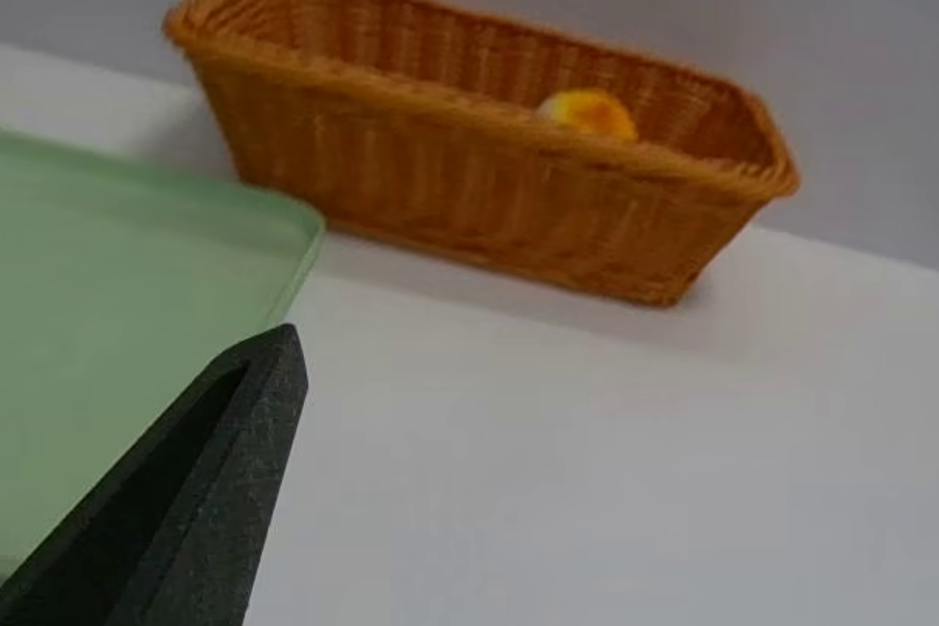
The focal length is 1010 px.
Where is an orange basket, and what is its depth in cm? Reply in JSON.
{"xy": [378, 89], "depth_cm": 41.8}
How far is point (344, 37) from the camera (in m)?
0.581
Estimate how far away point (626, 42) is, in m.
0.608
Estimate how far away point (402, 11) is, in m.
0.576
